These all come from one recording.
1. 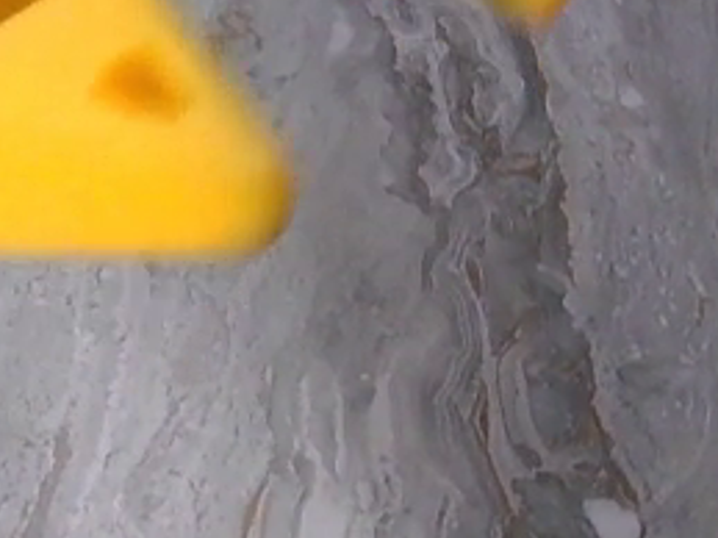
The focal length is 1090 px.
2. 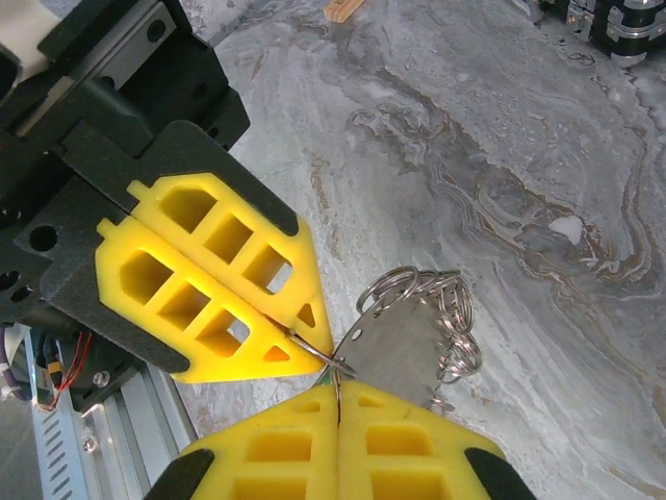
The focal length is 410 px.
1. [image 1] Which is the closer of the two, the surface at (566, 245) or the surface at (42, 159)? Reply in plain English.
The surface at (42, 159) is closest.
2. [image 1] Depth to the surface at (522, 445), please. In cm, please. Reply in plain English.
I'd say 33.7 centimetres.
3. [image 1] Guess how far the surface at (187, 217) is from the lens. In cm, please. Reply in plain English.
About 8.3 centimetres.
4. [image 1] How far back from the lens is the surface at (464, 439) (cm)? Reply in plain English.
Somewhere near 33.3 centimetres.
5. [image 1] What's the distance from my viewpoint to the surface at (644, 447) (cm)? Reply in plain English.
It's about 34.9 centimetres away.
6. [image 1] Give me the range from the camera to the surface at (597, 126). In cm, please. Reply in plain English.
Roughly 41.9 centimetres.
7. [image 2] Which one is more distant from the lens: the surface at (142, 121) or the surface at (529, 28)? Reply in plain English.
The surface at (529, 28) is further away.
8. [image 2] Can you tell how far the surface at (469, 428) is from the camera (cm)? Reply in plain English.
That's 23.6 centimetres.
